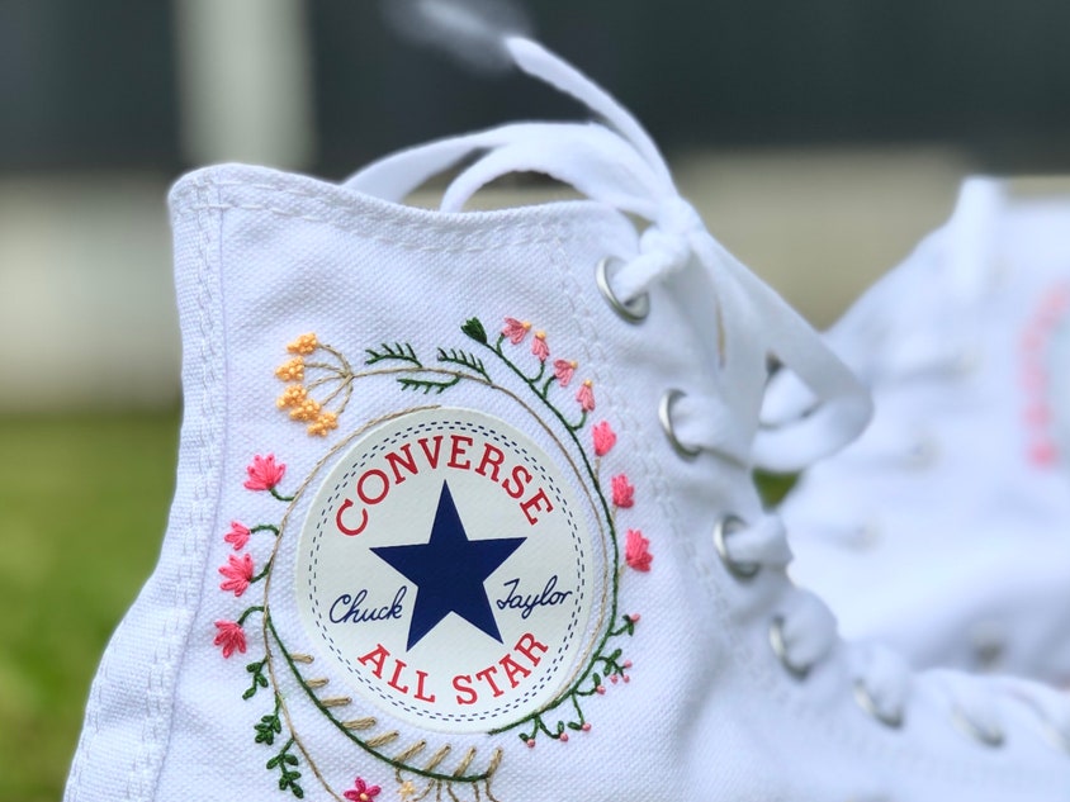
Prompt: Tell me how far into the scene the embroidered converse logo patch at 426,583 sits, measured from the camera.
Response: Around 46.2 centimeters

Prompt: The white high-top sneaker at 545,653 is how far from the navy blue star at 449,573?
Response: Around 2.2 centimeters

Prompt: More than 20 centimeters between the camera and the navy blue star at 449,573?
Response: Yes

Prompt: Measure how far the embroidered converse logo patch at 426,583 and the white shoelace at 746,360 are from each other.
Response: Around 9.2 centimeters

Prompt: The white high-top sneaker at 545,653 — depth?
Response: Around 47.0 centimeters

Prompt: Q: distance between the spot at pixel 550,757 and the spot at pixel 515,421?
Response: Around 5.8 centimeters

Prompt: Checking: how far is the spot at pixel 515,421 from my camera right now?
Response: Around 46.7 centimeters

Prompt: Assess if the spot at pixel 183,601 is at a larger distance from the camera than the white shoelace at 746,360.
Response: No

